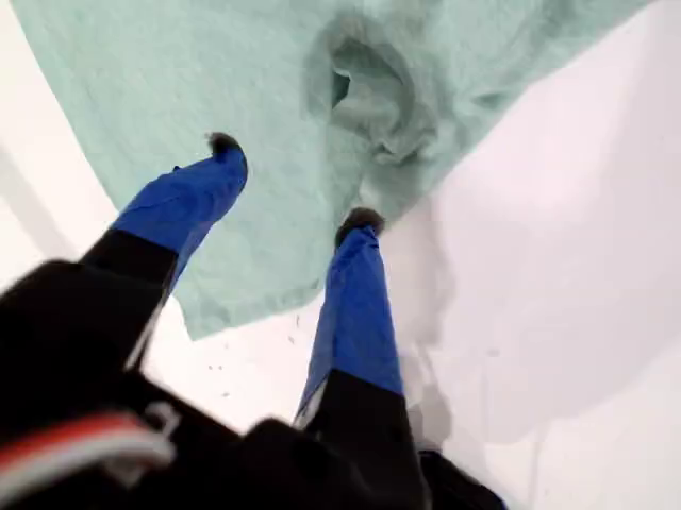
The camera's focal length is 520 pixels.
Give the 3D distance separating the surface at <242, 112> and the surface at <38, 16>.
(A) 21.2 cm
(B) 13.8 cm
B

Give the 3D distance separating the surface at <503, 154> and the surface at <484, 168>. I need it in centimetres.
1.2 cm

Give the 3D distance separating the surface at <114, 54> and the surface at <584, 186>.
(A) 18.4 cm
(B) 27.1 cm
B

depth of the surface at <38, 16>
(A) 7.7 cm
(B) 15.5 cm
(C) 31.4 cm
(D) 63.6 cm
C

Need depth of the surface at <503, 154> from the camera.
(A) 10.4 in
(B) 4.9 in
A

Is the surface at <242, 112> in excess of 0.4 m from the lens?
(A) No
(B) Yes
A

